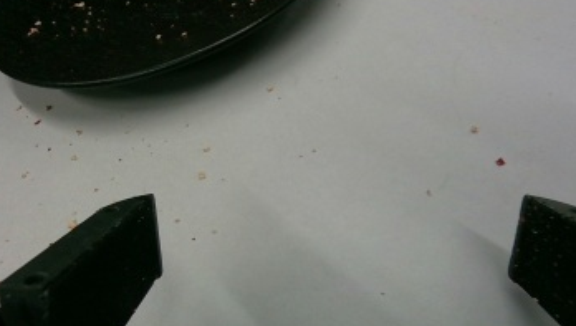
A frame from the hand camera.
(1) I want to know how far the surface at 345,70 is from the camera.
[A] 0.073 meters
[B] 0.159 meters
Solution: B
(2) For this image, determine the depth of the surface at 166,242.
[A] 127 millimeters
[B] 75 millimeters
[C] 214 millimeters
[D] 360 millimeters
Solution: A
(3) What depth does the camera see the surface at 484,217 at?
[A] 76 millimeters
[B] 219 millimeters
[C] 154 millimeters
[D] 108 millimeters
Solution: D
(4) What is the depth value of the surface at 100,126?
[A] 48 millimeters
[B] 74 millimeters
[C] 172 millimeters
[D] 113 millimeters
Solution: C
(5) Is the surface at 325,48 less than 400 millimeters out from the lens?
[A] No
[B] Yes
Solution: B
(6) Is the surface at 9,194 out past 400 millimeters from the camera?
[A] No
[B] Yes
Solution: A
